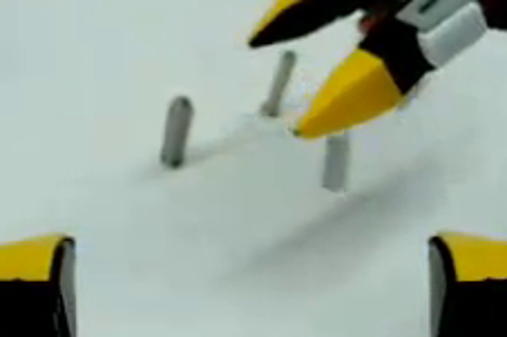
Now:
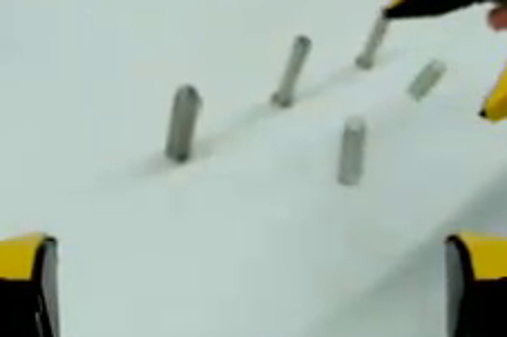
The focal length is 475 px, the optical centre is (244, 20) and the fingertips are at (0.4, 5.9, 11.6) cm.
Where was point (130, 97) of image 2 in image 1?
[126, 105]
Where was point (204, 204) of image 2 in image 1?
[199, 209]
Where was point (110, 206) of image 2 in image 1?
[110, 209]
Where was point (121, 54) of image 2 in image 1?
[117, 66]
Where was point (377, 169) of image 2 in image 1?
[362, 174]
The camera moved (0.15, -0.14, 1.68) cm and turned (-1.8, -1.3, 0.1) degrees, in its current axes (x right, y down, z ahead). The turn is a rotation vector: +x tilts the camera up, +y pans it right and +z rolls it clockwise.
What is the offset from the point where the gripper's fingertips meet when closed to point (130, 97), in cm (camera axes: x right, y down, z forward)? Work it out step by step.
Same point in image 1: (126, 105)
Lens distortion: small
With the camera's turn undone = (126, 105) rotated by (1.8, 1.3, -0.1) degrees = (138, 89)
Shift in x = 138 - 130 = 8 px, too small to triangulate
Depth ≈ 31.8 cm
Right of the camera ≈ -7.9 cm
Down from the camera ≈ 5.3 cm
Offset = (right, down, depth) - fingertips = (-7.9, 5.3, 31.8) - (0.4, 5.9, 11.6) = (-8.3, -0.6, 20.2) cm
Between the fingers? no
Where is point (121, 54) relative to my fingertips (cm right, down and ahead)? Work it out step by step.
Same point in image 1: (117, 66)
Lens distortion: small
With the camera's turn undone = (117, 66) rotated by (1.8, 1.3, -0.1) degrees = (129, 51)
Shift in x = 129 - 121 = 8 px, too small to triangulate
Depth ≈ 35.0 cm
Right of the camera ≈ -9.3 cm
Down from the camera ≈ 2.6 cm
Offset = (right, down, depth) - fingertips = (-9.3, 2.6, 35.0) - (0.4, 5.9, 11.6) = (-9.7, -3.3, 23.4) cm
Between the fingers? no
